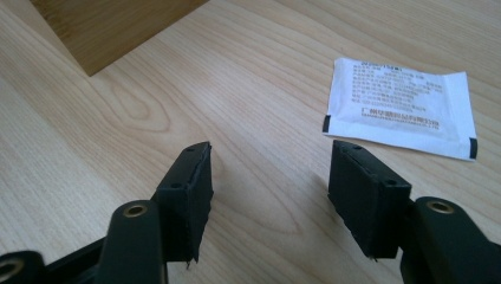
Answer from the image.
1. What does the white paper slip measure lengthwise (m)? Just the number.
0.068
2. Please tell me the depth of the white paper slip as seen from the camera. Report lengths in m. Just the number.
0.123
